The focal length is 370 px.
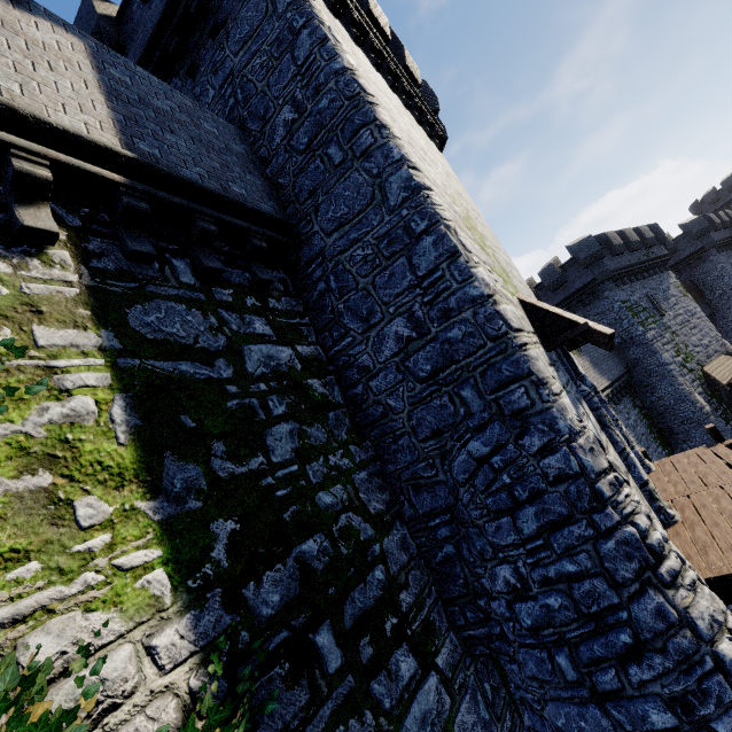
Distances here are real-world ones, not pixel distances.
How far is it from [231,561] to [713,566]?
6.31 metres

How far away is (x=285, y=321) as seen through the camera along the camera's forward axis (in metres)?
6.32

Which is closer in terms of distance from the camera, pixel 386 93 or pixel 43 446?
pixel 43 446

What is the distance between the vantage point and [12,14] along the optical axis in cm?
444

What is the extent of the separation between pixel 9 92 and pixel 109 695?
18.6ft

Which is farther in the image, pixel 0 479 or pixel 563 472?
pixel 563 472

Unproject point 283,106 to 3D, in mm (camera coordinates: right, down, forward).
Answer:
(-1624, -5138, 7251)

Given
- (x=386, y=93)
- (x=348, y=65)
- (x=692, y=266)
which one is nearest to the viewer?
(x=348, y=65)

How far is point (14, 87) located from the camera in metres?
3.92

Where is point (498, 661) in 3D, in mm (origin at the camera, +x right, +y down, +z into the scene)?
(5673, 12653, 15743)

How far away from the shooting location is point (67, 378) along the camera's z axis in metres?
3.37

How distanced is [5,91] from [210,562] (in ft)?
17.3

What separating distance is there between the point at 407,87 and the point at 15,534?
1520 cm

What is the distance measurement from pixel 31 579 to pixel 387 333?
16.2 ft

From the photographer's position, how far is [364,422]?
6.45 meters

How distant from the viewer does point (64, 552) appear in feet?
9.07

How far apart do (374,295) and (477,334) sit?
6.22 ft

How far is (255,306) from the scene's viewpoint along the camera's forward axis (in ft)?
19.4

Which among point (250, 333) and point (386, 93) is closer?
point (250, 333)

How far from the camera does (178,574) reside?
325 centimetres

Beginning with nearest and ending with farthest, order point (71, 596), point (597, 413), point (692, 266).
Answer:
1. point (71, 596)
2. point (597, 413)
3. point (692, 266)

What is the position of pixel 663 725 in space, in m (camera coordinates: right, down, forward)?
(3.07, 3.70, 3.79)

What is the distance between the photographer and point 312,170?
6912 millimetres
